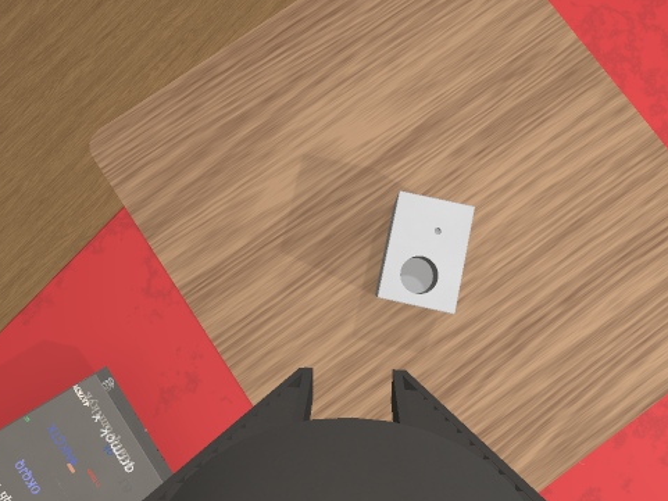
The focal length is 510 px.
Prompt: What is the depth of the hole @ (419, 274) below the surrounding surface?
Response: About 2.5 centimeters.

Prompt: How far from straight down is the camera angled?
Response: About 5°.

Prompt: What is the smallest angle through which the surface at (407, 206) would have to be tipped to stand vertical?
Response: About 90°.

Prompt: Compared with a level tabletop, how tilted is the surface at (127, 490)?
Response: About 9°.

